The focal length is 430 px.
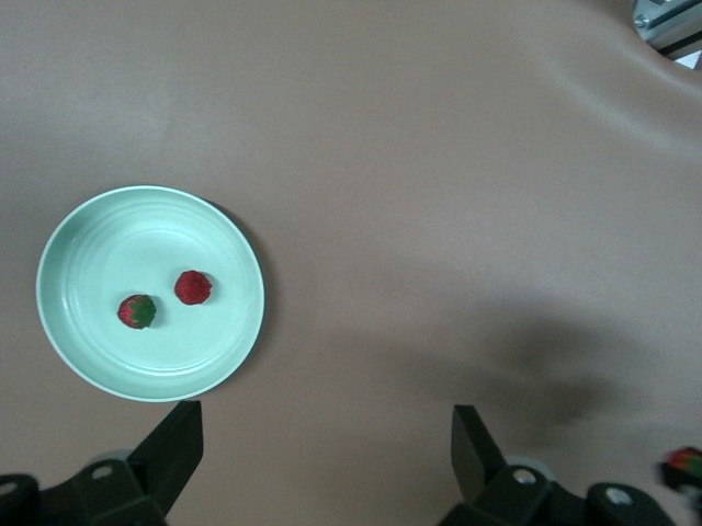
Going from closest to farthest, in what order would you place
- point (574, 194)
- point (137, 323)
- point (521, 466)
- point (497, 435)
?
point (521, 466) → point (137, 323) → point (574, 194) → point (497, 435)

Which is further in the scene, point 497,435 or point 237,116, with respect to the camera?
point 497,435

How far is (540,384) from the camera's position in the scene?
17.67 inches

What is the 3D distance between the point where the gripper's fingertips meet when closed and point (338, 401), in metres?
0.28

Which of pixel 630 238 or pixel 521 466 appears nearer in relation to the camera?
pixel 521 466

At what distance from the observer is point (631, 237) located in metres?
0.43

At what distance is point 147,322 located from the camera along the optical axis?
1.254 feet

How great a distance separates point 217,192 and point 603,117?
1.253 feet

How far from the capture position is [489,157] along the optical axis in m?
0.41

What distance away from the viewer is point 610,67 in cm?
40.6

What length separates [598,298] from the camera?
17.37 inches

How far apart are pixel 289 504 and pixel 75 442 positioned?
0.733 ft

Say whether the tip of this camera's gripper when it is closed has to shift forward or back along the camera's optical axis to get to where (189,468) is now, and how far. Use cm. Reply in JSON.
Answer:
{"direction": "back", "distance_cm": 2.4}

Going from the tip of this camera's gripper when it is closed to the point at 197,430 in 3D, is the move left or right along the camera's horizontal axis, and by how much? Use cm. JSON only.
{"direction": "left", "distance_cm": 4.4}

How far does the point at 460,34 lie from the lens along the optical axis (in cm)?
39.5

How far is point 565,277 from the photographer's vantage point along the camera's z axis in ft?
1.43

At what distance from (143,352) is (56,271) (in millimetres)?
105

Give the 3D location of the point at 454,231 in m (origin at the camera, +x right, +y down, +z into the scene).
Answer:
(0.099, -0.036, 0.419)

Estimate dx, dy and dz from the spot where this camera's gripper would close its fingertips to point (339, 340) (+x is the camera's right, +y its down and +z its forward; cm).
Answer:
(-0.5, 1.0, 26.0)

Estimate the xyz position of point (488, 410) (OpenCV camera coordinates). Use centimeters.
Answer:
(14.2, 15.1, 44.8)

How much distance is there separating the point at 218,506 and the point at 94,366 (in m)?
0.19

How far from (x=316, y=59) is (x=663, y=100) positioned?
13.31 inches

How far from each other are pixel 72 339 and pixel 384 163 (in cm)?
33.3

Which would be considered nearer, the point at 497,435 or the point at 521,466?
the point at 521,466

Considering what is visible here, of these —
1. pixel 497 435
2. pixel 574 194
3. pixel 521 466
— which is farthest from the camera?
pixel 497 435

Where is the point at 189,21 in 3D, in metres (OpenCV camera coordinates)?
(-0.147, -0.220, 0.376)

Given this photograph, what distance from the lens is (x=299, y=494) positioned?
1.453 ft
